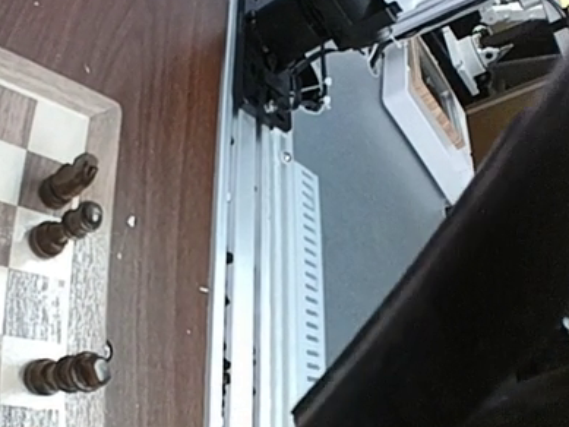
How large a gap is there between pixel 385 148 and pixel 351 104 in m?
0.087

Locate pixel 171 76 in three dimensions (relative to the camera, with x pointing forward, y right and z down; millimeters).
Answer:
(361, -85, -105)

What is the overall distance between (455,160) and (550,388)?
0.776 metres

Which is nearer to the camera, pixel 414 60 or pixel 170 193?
pixel 170 193

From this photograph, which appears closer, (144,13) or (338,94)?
(144,13)

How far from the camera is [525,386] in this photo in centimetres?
8.3

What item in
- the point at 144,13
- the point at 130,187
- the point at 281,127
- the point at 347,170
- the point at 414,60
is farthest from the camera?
the point at 414,60

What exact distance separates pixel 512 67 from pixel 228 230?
1.201 meters

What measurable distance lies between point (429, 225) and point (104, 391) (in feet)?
1.877

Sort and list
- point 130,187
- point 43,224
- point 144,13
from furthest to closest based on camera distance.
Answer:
point 144,13 > point 130,187 > point 43,224

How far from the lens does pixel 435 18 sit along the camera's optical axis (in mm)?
682

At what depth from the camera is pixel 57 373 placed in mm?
170

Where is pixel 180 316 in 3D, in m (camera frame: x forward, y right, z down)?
(0.301, -0.065, 0.065)

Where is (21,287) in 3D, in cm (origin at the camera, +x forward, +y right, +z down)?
(19.8, -11.8, 3.2)

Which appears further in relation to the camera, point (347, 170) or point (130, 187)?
point (347, 170)

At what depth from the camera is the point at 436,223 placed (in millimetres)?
747

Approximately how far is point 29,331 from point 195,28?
0.987 ft

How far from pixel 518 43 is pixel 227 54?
1.090m

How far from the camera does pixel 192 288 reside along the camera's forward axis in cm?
31.6

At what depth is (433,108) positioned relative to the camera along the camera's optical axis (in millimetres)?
756

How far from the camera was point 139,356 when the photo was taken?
0.267 metres

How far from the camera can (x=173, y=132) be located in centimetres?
34.6

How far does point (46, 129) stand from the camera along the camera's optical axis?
232 mm
